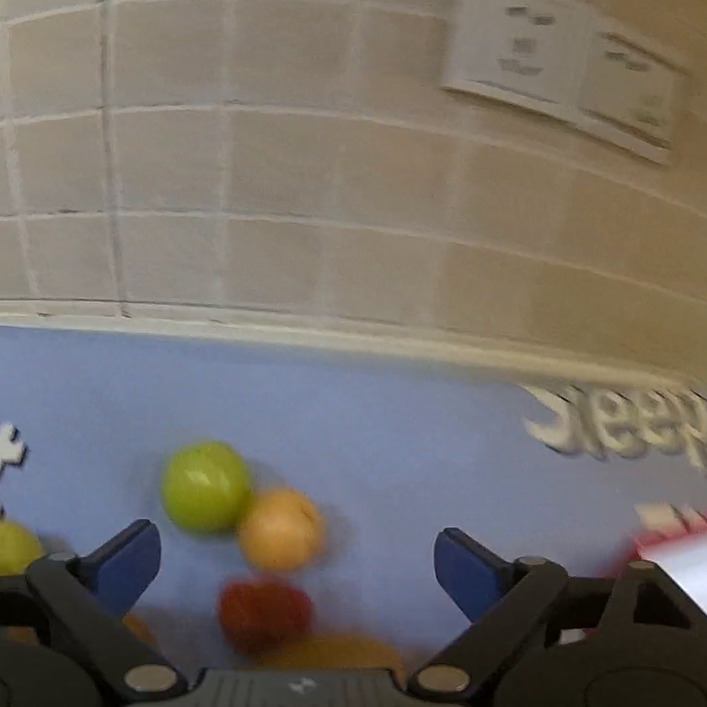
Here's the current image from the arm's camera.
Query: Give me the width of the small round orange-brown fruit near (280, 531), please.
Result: Approximately 4.3 cm
